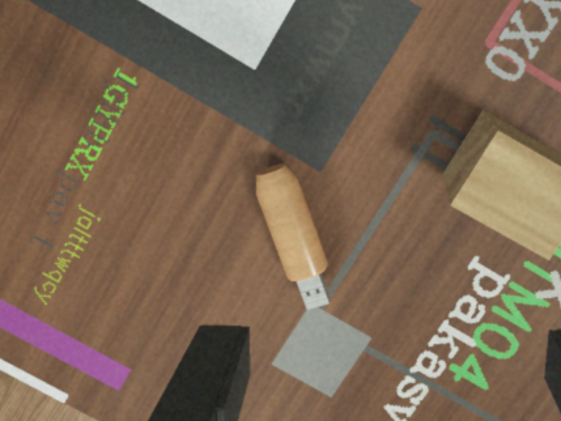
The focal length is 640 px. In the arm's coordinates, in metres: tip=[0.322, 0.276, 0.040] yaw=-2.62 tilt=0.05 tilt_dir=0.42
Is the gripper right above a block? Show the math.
Block: at (517, 186)
Spot straight below the gripper: (394, 203)
Error right in the image ≈ 0.035 m
Error up in the image ≈ 0.018 m
Image right, in the arm's axes = (cos(yaw), sin(yaw)) = (cos(-2.62), sin(-2.62)) = (-0.867, -0.498)
Image up, in the arm's axes = (-sin(yaw), cos(yaw)) = (0.498, -0.867)
Move = error right · image right + error up · image up = 0.035 · (-0.867, -0.498) + 0.018 · (0.498, -0.867) = (-0.021, -0.033) m
Target = tip + move = (0.322, 0.276) + (-0.021, -0.033) = (0.301, 0.243) m
Length of the move = √((-0.021)² + (-0.033)²) = 0.039 m
Lined up (within 0.02 m)? 0.039 ≥ 0.02, so no
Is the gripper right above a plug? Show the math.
Plug: at (293, 232)
Spot straight below the gripper: (394, 203)
Error right in the image ≈ -0.034 m
Error up in the image ≈ -0.006 m
Image right, in the arm's axes = (cos(yaw), sin(yaw)) = (cos(-2.62), sin(-2.62)) = (-0.867, -0.498)
Image up, in the arm's axes = (-sin(yaw), cos(yaw)) = (0.498, -0.867)
Move = error right · image right + error up · image up = -0.034 · (-0.867, -0.498) + (-0.006) · (0.498, -0.867) = (0.026, 0.022) m
Target = tip + move = (0.322, 0.276) + (0.026, 0.022) = (0.348, 0.298) m
Length of the move = √(0.026² + 0.022²) = 0.034 m
Lined up (within 0.02 m)? 0.034 ≥ 0.02, so no
